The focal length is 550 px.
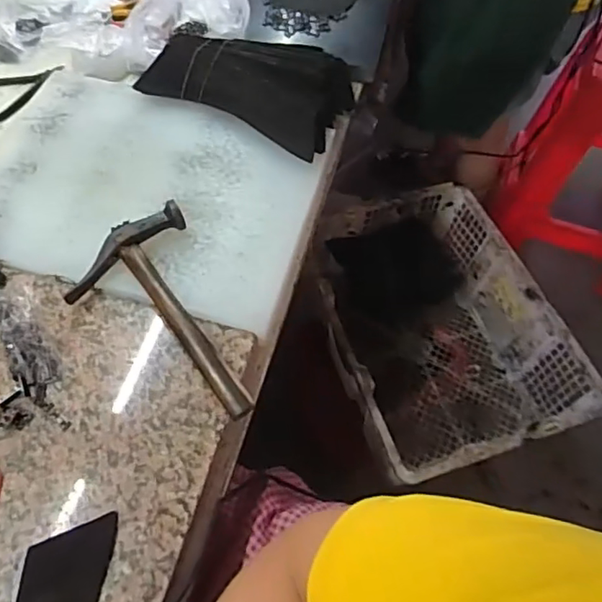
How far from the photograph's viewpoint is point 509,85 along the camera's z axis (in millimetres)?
906

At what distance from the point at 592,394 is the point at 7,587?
31.29 inches

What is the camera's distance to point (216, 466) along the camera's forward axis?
1.728 ft

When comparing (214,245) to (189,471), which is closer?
(189,471)

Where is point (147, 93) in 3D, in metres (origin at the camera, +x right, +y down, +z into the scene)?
(-0.199, -0.267, 0.686)

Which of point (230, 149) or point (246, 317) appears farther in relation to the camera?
point (230, 149)

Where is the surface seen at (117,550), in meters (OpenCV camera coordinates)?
(-0.151, 0.203, 0.463)

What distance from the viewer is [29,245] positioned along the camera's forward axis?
1.980 feet

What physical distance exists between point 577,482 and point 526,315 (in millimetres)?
504

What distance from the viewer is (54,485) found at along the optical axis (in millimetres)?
487

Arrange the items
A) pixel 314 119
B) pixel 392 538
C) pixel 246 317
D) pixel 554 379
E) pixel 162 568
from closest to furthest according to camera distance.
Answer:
pixel 392 538 < pixel 162 568 < pixel 246 317 < pixel 314 119 < pixel 554 379

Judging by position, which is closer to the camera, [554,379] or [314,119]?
[314,119]

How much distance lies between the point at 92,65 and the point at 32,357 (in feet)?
1.516

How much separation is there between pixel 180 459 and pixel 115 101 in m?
0.460

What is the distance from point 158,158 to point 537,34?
61.0 cm

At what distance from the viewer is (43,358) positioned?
0.528m

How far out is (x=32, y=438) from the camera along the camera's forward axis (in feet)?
1.656

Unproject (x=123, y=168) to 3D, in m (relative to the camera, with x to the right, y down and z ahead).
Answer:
(-0.215, -0.161, 0.650)

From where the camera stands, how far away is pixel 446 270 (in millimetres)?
1103

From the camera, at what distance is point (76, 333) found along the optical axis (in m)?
0.557

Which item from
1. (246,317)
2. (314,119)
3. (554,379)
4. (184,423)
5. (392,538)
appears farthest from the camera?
(554,379)

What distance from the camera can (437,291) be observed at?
3.608 ft

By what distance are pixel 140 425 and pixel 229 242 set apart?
21.3cm
